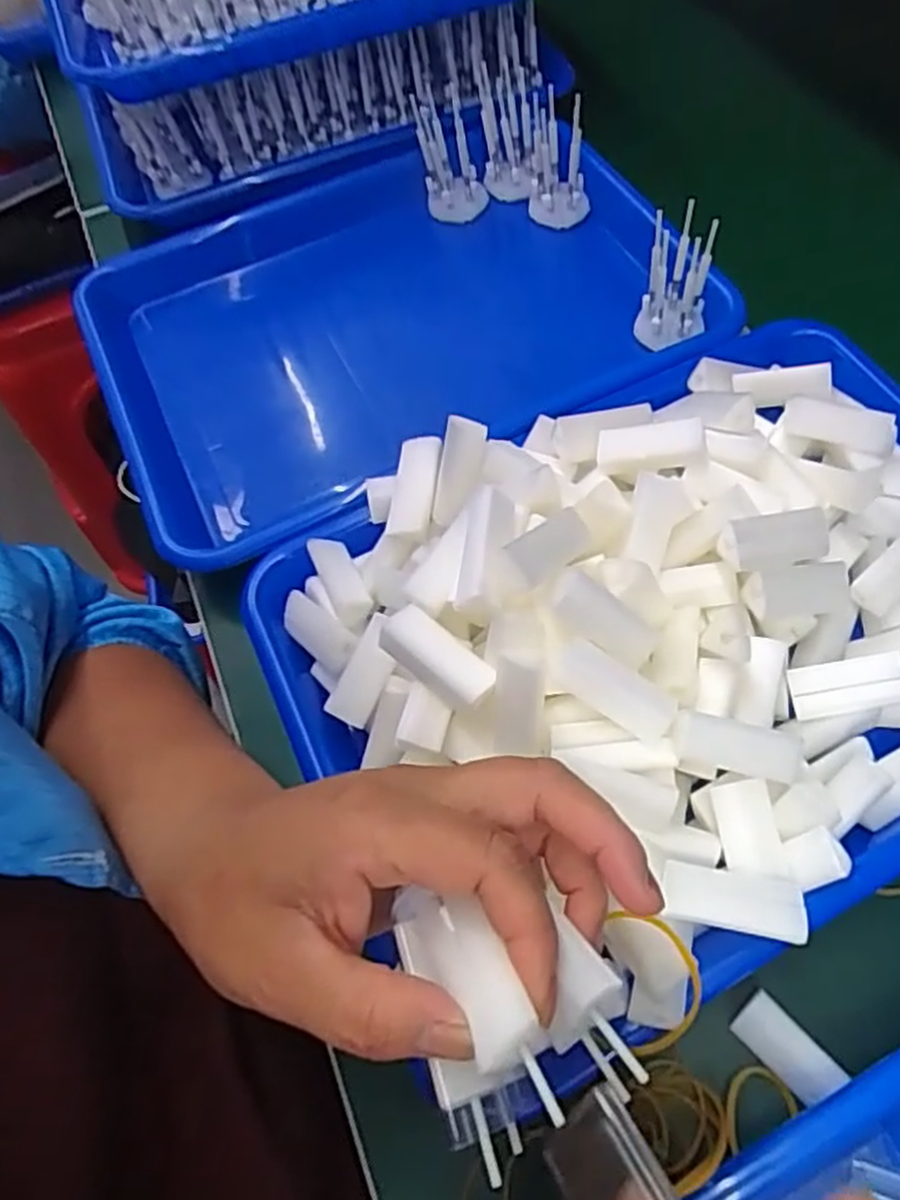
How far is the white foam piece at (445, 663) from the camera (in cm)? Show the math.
Endpoints: (382, 617), (484, 697)
Actual size ≈ 4.9 cm
Apparent size = √((484 - 382)² + (697 - 617)²) = 130 px
Focal length ≈ 770 px
Depth = focal length × actual size / apparent size = 770 × 4.9 / 130 = 29.0 cm
